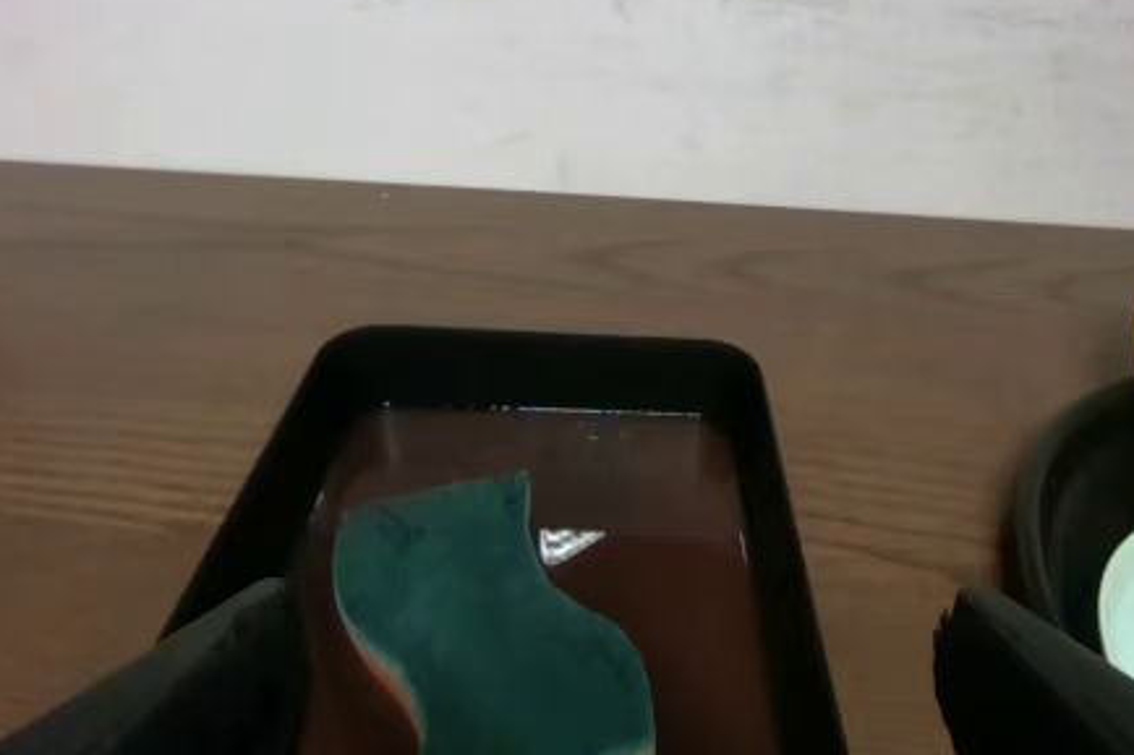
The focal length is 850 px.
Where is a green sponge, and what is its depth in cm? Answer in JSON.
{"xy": [510, 675], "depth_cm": 24.1}
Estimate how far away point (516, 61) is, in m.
0.551
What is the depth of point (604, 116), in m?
0.570
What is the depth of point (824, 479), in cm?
36.4
